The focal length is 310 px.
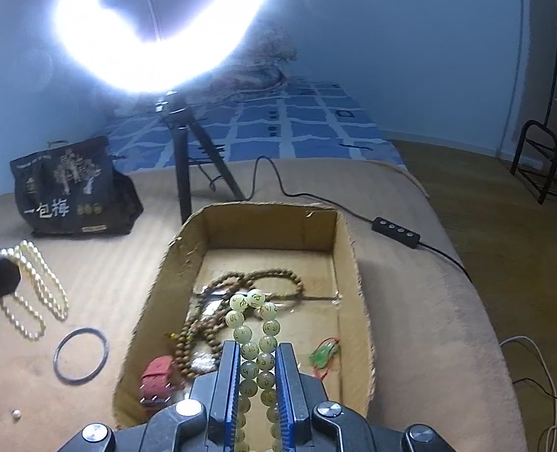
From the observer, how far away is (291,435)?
0.066 metres

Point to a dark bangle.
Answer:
(81, 355)

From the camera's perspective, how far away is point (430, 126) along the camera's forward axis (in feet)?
5.224

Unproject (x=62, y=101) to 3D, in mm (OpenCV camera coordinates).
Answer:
(-717, -467, 790)

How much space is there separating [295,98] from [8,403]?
121.4cm

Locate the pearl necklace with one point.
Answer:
[41,291]

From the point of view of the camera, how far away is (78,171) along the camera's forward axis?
0.376m

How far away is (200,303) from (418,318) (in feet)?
0.757

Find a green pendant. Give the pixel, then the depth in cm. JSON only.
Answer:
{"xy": [323, 353], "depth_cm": 24.9}

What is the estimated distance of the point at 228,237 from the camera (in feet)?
1.196

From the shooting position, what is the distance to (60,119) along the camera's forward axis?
79.5 cm

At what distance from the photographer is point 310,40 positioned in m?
1.354

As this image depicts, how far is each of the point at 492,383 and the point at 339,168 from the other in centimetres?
44.6

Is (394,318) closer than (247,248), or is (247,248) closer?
(394,318)

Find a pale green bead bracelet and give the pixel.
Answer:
(257,322)

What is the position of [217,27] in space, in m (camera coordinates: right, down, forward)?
(-0.059, -0.217, 0.273)

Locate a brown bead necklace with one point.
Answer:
(236, 284)

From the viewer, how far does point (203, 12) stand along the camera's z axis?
0.263 metres

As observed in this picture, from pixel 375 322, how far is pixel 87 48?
48.2 cm

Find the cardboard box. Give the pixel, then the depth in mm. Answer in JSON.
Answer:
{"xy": [361, 302], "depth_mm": 231}

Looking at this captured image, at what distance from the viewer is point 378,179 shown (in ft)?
1.755

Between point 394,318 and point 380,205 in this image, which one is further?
point 380,205

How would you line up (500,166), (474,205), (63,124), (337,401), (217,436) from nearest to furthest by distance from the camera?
(217,436), (337,401), (63,124), (474,205), (500,166)
